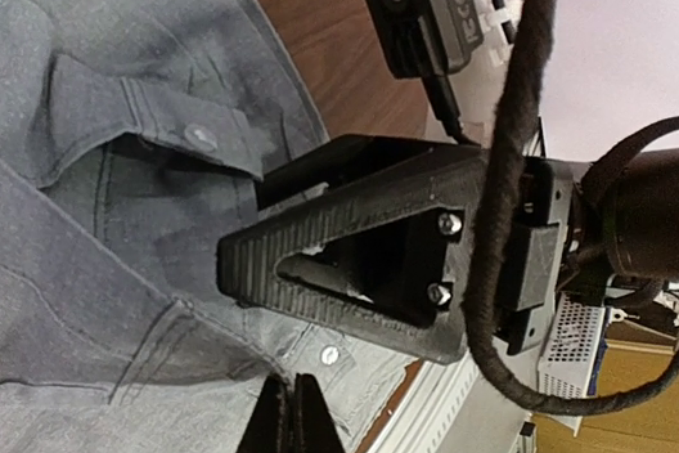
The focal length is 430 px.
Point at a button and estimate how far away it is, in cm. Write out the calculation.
Location: (202, 139)
Endpoints: (187, 128), (217, 148)
Size in the image = √((217 - 187)² + (148 - 128)²) = 36 px
True size ≈ 1.5 cm
Distance from the camera = focal length × true size / size in the image = 430 × 1.5 / 36 = 17.9 cm
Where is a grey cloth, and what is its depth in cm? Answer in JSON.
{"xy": [85, 92], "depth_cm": 14.2}
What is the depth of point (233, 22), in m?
0.194
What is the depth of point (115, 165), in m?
0.158
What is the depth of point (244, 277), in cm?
10.7
